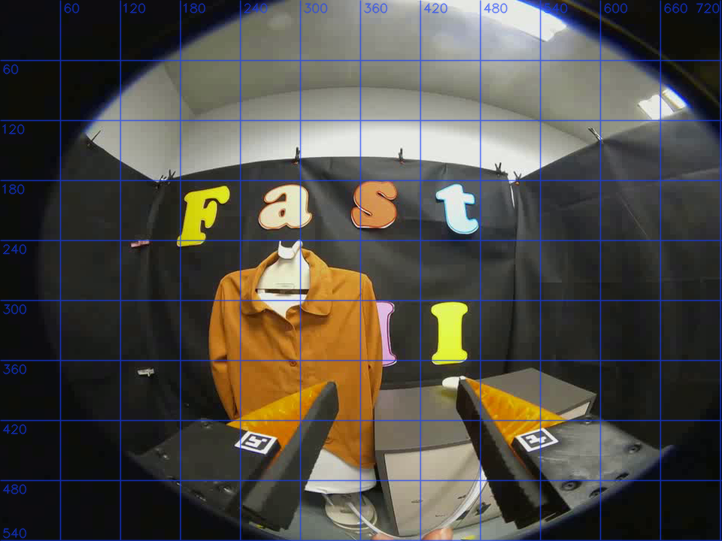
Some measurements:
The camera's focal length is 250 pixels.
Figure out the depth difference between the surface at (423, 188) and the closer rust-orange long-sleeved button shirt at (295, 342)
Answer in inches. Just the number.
21.0
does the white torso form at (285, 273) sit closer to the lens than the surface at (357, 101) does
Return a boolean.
True
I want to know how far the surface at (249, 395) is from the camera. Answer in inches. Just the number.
19.7
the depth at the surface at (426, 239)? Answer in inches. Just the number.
41.3
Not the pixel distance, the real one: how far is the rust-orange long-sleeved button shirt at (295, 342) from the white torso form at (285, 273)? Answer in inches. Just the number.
7.5
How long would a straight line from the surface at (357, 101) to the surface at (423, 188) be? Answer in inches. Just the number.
33.1
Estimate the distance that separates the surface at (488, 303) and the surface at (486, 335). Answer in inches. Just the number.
6.9
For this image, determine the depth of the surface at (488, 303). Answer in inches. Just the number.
40.6
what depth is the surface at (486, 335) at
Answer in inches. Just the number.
39.9
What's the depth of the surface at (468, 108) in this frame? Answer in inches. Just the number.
48.3
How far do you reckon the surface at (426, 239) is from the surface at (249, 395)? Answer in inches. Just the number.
37.3
